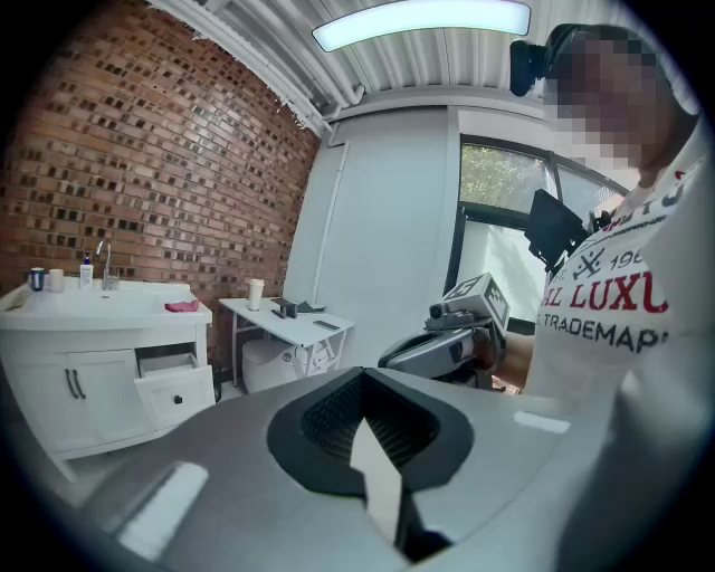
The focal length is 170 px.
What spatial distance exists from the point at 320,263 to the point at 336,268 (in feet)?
0.57

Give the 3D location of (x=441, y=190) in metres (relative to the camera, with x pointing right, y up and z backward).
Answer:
(0.629, 0.691, -1.111)

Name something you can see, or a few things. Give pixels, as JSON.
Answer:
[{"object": "open drawer", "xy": [173, 378]}]

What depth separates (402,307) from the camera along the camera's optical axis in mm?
1154

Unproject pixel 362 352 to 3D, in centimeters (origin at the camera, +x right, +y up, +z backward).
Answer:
(2.9, -54.5, -123.4)

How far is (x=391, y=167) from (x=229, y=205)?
4.392 feet

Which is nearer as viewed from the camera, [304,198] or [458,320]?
[458,320]

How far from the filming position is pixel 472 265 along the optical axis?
126.9 centimetres

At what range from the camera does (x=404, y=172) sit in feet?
4.07

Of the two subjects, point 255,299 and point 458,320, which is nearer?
point 458,320

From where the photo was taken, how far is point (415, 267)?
1146mm

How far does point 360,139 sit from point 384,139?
285 mm

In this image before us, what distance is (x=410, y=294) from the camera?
114.1cm

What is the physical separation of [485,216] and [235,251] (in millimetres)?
2068

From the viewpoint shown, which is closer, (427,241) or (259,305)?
(259,305)

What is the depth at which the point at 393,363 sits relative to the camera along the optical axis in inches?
5.98

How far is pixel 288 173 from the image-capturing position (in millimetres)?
1408

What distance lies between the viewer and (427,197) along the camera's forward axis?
115.2 centimetres
